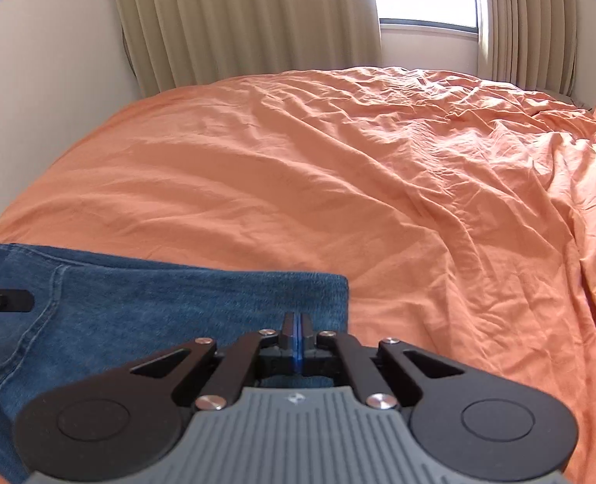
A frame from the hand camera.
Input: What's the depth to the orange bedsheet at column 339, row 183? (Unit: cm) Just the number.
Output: 29
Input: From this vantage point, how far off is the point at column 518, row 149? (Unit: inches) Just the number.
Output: 12
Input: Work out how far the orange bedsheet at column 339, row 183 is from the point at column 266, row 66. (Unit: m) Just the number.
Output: 1.22
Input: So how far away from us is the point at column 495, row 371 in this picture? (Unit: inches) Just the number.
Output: 5
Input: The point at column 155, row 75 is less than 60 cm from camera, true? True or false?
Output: false
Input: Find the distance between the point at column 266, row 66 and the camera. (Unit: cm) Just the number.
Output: 120
